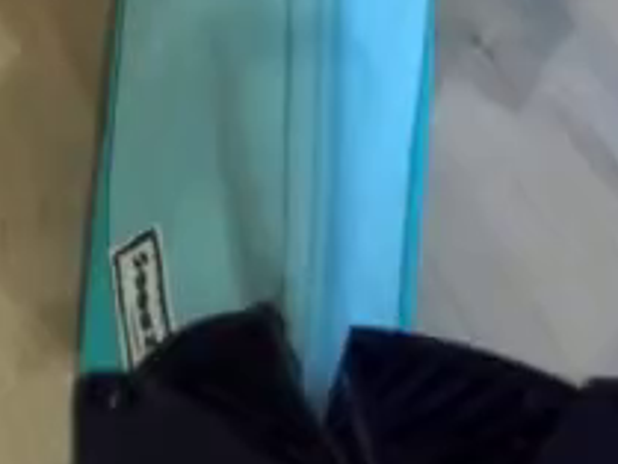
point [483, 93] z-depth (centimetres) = 34
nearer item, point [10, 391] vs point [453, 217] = point [10, 391]
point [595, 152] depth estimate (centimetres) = 34
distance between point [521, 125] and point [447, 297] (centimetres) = 6
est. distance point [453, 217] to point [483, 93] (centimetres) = 4
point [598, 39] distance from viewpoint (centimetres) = 36
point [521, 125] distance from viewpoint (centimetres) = 34
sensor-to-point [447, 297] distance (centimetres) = 31
